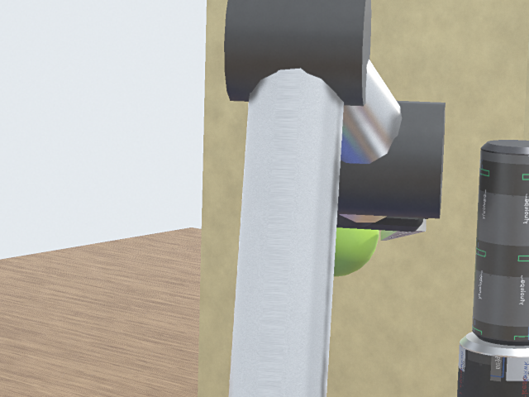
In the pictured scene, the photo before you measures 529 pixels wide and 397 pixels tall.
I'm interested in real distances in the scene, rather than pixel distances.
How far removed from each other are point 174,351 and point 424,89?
192.4 centimetres

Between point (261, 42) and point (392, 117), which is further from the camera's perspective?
point (392, 117)

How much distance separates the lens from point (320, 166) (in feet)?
3.256

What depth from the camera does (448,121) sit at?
3355 millimetres

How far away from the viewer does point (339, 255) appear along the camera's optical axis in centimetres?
132.3

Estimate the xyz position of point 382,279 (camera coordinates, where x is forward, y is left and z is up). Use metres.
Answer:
(3.498, -0.255, -0.176)

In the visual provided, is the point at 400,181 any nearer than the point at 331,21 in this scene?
No

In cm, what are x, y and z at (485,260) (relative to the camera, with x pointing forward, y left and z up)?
(108.5, -14.8, -4.1)

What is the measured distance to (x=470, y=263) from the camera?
3354 mm

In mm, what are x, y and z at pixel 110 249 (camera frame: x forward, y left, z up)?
(6805, 648, -214)

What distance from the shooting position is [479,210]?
109.0 centimetres

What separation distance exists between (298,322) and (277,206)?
0.236 feet

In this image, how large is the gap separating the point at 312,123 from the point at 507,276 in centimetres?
18.4

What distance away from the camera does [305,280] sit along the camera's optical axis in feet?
3.209

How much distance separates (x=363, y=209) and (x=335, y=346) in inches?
99.54

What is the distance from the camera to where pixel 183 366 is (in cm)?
488.3

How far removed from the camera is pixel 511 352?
107.6 cm

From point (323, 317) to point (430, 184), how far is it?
0.444ft

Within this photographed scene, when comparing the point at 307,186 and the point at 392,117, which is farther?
the point at 392,117

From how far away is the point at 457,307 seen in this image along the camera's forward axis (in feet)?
11.105

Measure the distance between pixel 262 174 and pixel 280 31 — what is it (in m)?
0.088
